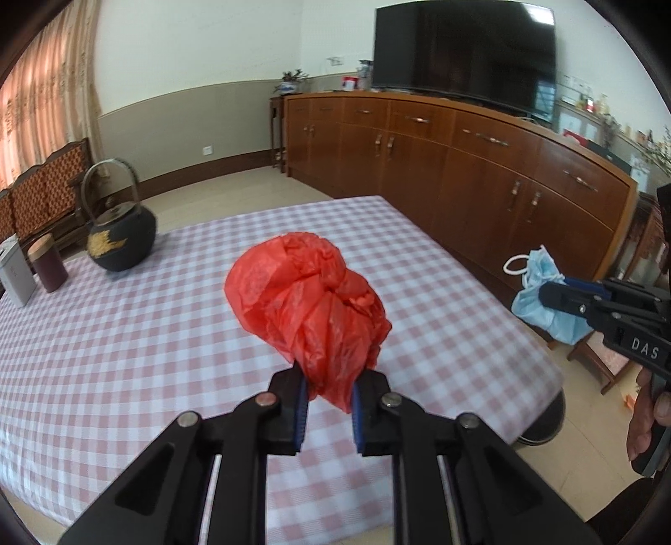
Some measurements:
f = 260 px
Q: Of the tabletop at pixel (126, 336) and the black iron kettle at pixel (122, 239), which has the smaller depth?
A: tabletop
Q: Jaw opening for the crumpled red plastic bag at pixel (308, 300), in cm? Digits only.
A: 4.9
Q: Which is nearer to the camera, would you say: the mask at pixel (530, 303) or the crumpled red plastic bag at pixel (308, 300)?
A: crumpled red plastic bag
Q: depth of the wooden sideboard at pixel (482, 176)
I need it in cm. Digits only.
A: 81.9
